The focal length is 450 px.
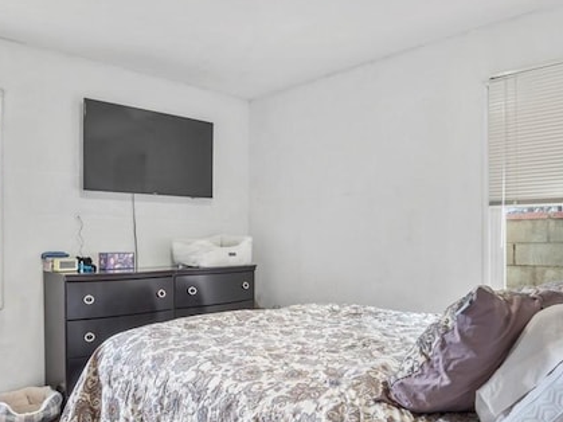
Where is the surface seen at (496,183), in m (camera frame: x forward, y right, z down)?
(2.95, 1.36, -0.17)

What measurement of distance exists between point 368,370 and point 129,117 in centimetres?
294

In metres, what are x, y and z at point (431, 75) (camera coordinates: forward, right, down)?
(3.28, 1.06, -0.95)

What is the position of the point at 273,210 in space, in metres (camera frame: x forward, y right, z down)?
(4.35, -0.08, 0.00)

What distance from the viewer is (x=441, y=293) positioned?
10.3ft

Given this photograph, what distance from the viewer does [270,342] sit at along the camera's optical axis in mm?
2001

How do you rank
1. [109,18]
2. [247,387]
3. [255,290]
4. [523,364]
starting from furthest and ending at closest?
[255,290] → [109,18] → [247,387] → [523,364]

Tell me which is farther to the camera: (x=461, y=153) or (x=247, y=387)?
(x=461, y=153)

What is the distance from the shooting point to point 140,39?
317 cm

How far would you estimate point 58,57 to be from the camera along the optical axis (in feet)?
11.1

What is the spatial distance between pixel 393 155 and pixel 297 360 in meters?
2.17

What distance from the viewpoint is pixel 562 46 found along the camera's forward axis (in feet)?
9.02

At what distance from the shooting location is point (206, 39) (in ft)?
10.4

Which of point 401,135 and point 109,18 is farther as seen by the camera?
point 401,135

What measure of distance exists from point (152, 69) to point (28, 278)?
1.91 m

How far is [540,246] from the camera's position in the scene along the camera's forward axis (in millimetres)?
2805

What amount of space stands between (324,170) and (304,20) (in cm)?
134

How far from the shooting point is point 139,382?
1759 mm

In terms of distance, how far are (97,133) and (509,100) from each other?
292cm

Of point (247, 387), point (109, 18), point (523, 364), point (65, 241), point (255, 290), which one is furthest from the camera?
point (255, 290)

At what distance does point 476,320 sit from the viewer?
1.19m

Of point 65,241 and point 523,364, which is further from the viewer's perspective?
point 65,241

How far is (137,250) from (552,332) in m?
3.24
